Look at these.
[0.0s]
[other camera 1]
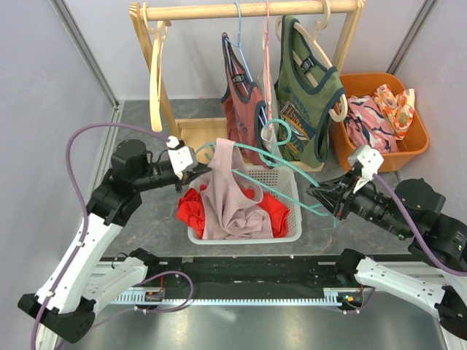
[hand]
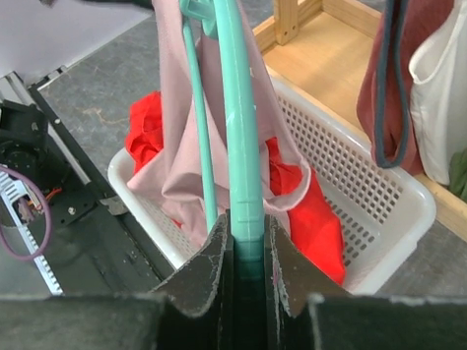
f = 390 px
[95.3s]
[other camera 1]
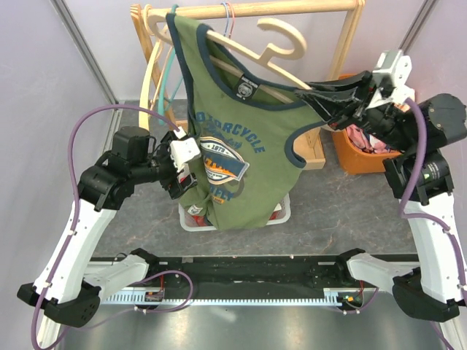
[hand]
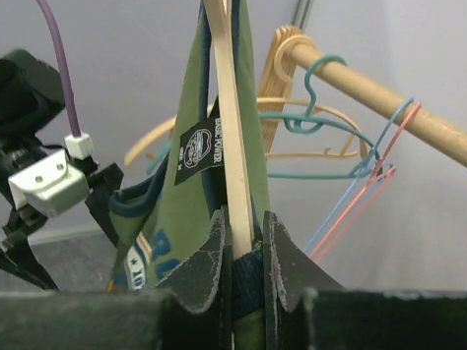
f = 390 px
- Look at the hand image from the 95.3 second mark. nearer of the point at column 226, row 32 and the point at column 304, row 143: point at column 226, row 32
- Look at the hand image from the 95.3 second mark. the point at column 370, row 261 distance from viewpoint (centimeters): 81.9
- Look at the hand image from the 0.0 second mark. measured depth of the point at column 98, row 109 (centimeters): 72.3
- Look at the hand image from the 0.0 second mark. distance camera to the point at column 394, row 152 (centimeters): 42.7
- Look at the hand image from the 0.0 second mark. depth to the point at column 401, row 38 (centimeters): 34.0
